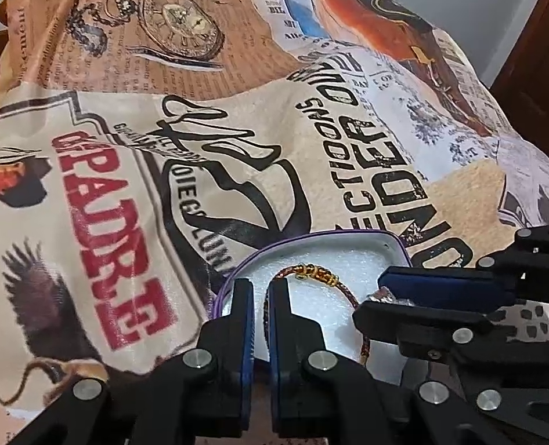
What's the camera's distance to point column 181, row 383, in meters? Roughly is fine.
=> about 0.07m
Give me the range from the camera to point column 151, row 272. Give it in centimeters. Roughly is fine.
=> about 17cm
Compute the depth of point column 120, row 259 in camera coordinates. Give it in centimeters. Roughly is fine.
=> about 17cm
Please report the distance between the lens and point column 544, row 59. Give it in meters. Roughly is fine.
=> about 1.40m
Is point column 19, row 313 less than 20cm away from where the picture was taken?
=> yes
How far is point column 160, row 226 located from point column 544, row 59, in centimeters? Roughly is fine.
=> about 218cm
